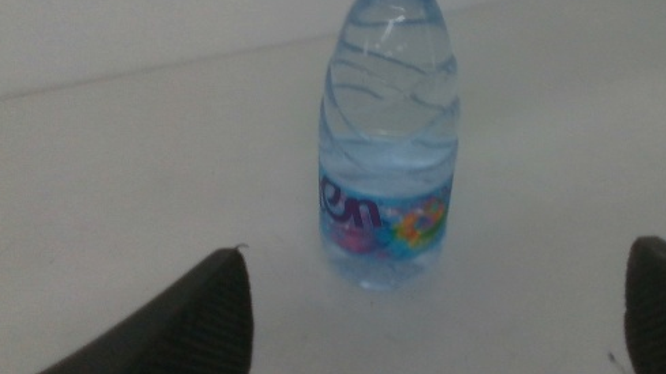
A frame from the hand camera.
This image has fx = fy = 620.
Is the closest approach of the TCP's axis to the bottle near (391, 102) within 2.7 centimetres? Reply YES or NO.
YES
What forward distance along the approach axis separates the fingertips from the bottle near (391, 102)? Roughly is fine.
Estimated 5 inches.
